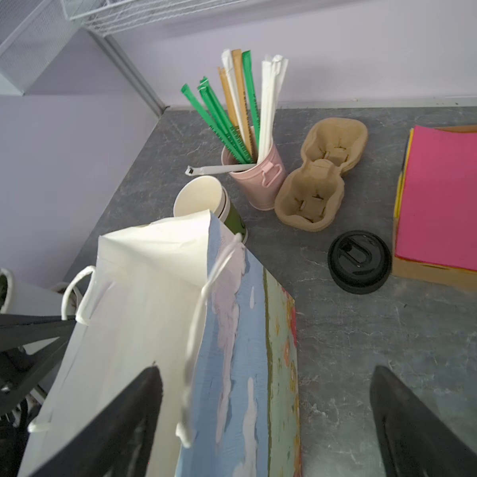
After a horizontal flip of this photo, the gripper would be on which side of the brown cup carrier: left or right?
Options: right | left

right

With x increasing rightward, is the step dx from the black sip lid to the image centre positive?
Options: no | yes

no

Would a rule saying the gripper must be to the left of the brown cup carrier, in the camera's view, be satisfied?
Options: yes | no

yes

